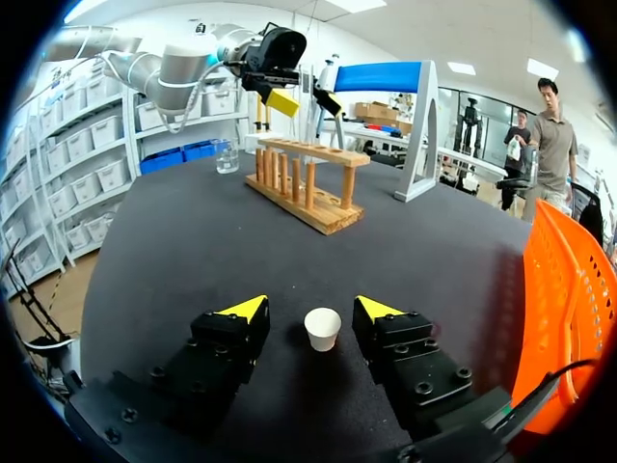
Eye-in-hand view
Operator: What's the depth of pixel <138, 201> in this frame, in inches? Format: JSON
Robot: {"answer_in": 12.9}
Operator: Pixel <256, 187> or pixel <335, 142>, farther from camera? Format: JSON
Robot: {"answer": "pixel <335, 142>"}
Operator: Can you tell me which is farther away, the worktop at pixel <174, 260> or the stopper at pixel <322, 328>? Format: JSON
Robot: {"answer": "worktop"}
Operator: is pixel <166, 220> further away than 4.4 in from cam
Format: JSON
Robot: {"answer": true}
